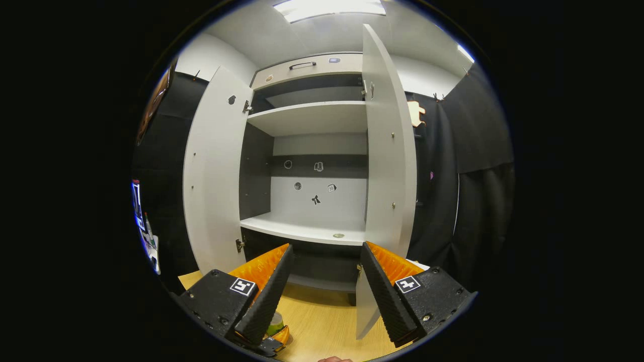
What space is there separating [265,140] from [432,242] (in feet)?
4.090

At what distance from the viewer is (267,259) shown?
11.7cm

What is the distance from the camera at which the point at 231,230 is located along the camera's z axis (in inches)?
18.42

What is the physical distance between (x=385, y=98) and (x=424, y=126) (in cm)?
82.1

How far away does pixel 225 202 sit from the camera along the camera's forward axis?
1.451 ft

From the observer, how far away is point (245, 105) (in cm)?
42.4

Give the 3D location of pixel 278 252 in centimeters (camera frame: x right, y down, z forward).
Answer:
(-4.3, 6.5, 13.4)

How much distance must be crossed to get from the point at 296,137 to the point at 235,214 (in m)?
0.482

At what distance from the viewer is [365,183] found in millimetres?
630

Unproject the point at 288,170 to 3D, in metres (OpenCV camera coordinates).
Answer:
(-0.162, -0.125, 0.714)

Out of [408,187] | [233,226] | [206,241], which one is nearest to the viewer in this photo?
[408,187]

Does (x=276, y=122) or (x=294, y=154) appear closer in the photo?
(x=276, y=122)

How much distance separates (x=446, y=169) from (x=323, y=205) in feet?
2.726

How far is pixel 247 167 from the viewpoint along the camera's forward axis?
546 millimetres

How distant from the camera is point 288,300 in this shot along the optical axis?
16.92 inches

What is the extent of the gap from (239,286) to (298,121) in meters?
0.572

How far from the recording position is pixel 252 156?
1.849 ft

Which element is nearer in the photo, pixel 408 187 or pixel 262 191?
pixel 408 187

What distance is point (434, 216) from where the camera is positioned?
772mm

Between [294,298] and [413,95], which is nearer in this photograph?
[294,298]

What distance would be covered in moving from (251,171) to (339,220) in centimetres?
43.8

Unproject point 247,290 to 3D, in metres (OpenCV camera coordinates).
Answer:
(-0.044, 0.065, 0.061)

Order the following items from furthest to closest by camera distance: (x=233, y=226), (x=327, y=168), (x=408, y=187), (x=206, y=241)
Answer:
(x=327, y=168) > (x=233, y=226) > (x=206, y=241) > (x=408, y=187)
